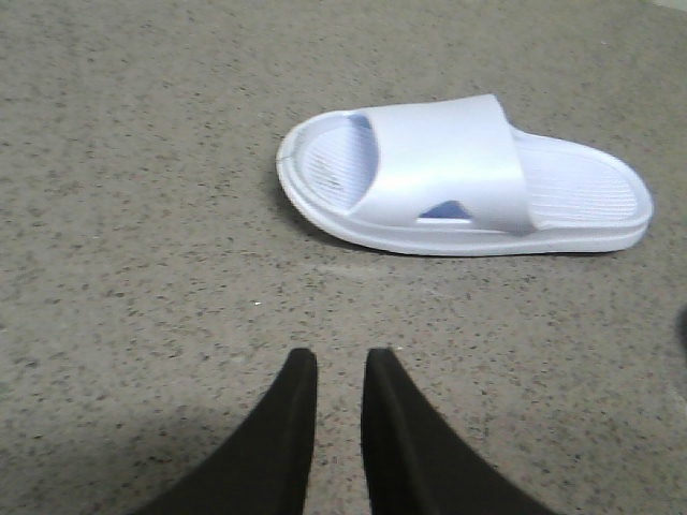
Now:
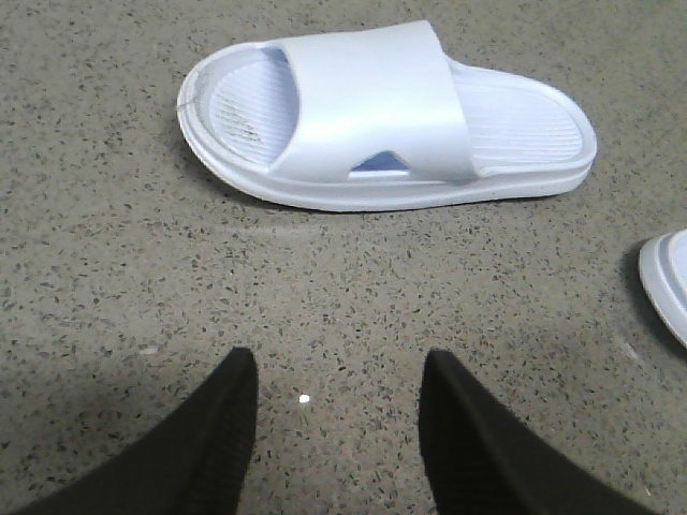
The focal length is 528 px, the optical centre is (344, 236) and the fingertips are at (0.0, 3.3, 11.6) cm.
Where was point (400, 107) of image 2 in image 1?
[466, 164]
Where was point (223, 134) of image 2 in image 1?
[313, 183]
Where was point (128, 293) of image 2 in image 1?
[225, 309]
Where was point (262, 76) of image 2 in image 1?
[347, 138]
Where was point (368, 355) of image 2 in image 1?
[427, 382]
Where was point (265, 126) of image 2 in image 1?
[347, 178]
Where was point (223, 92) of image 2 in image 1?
[315, 149]
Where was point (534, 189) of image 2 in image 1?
[590, 244]
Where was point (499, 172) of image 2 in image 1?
[556, 226]
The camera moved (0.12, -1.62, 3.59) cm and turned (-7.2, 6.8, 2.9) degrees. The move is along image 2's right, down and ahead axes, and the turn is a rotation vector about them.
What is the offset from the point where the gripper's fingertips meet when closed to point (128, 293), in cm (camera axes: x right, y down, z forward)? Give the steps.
Match in image 1: (225, 309)
Lens distortion: small
Without the rotation = (225, 309) rotated by (7.2, -6.8, -2.9) degrees = (161, 251)
Shift in y = 251 - 293 = -42 px
Pixels from centre = 251 - 236 = 15 px
Depth = (focal length × move down - pixels from centre × move ahead) / shift = (528 × (-1.62) - 15 × 3.59) / (-42) = (-855.36 - 53.85) / (-42) = -909.21 / (-42) = 21.6 cm
Right of the camera = (x - centre x) × depth / focal length = (128 - 344) × 21.6 / 528 = -8.8 cm
Down from the camera = (y - centre y) × depth / focal length = (293 - 236) × 21.6 / 528 = 2.3 cm
From the fingertips = (right, down, depth) - fingertips = (-8.8, 2.3, 21.6) - (0.0, 3.3, 11.6) = (-8.8, -1.0, 10.0) cm
If I closed now, would that point be between the fingertips? no
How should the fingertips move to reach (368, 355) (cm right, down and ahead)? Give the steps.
Match in image 1: (427, 382)
Lens distortion: small
Without the rotation = (427, 382) rotated by (7.2, -6.8, -2.9) degrees = (368, 309)
Shift in y = 309 - 355 = -46 px
Pixels from centre = 309 - 236 = 73 px
Depth = (focal length × move down - pixels from centre × move ahead) / shift = (528 × (-1.62) - 73 × 3.59) / (-46) = (-855.36 - 262.07) / (-46) = -1117.43 / (-46) = 24.3 cm
Right of the camera = (x - centre x) × depth / focal length = (368 - 344) × 24.3 / 528 = 1.1 cm
Down from the camera = (y - centre y) × depth / focal length = (355 - 236) × 24.3 / 528 = 5.5 cm
From the fingertips = (right, down, depth) - fingertips = (1.1, 5.5, 24.3) - (0.0, 3.3, 11.6) = (1.1, 2.2, 12.7) cm
If I closed now, would that point be between the fingertips? no
